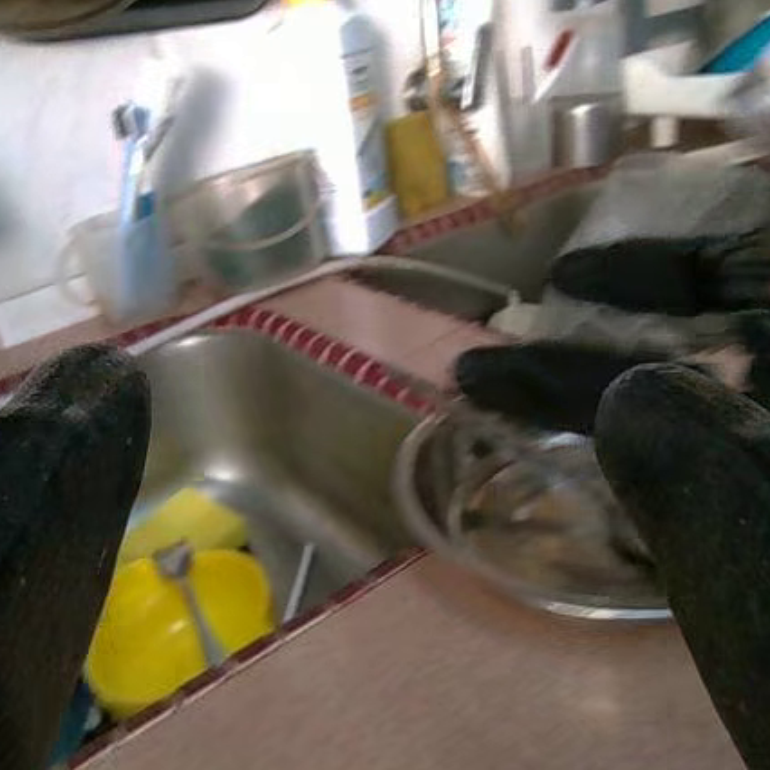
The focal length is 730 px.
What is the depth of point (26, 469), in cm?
6.6
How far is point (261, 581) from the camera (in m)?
0.416
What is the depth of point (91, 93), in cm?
56.8
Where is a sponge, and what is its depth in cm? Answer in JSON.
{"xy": [194, 517], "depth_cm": 54.5}
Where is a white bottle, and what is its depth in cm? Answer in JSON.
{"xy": [329, 96], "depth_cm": 57.9}
